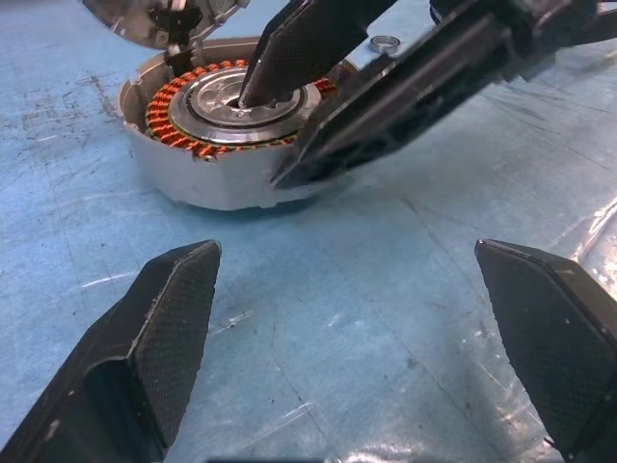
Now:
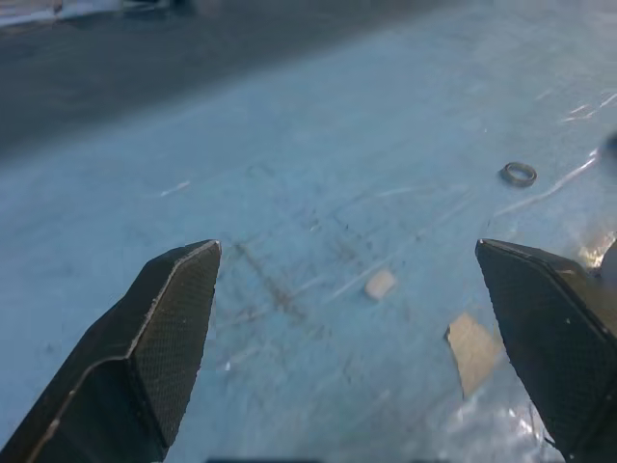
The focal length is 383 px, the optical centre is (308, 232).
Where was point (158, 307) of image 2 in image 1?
on the gripper
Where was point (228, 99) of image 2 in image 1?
out of view
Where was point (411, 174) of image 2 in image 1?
hidden
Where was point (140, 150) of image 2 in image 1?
[55, 23]
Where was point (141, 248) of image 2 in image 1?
[15, 76]
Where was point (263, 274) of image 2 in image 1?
[106, 94]
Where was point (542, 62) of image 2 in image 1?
out of view
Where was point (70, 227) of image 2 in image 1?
out of view
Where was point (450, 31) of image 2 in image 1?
out of view
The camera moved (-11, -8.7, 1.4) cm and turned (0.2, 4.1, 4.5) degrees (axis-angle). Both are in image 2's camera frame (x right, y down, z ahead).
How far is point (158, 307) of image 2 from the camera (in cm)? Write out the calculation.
In image 1: it moves with the camera, so can't triangulate
Estimated depth: about 6.8 cm
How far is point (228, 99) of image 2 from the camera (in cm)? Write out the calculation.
In image 1: out of view, so can't triangulate
Estimated depth: about 30.5 cm
